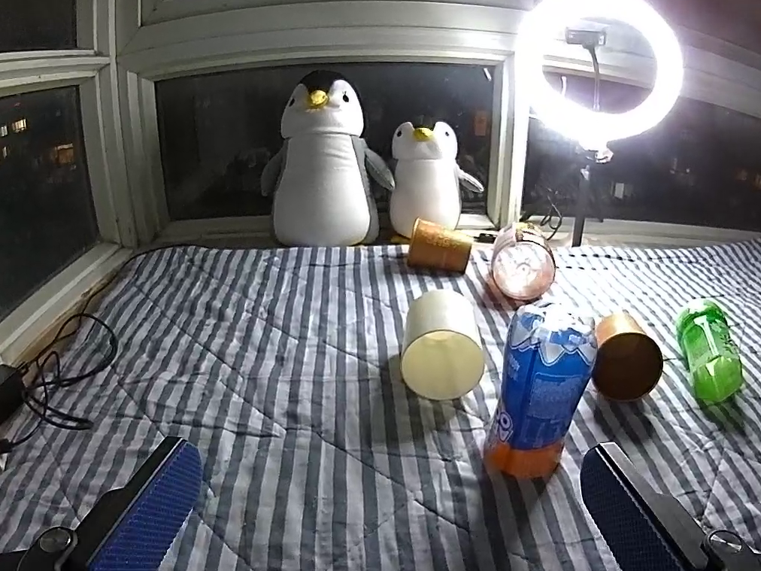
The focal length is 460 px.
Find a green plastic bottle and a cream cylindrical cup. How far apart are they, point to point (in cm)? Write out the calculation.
Green plastic bottle: pixel (709, 350), depth ≈ 38.7 cm
Cream cylindrical cup: pixel (441, 339), depth ≈ 39.3 cm
Offset across the image ≈ 27.8 cm
Depth offset = 39.3 - 38.7 = 0.6 cm
Straight-line distance = √(offset across the image² + depth offset²) = √(27.8² + 0.6²) = 27.8 cm
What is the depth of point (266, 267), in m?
0.661
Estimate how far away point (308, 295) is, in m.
0.596
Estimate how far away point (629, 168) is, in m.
0.842
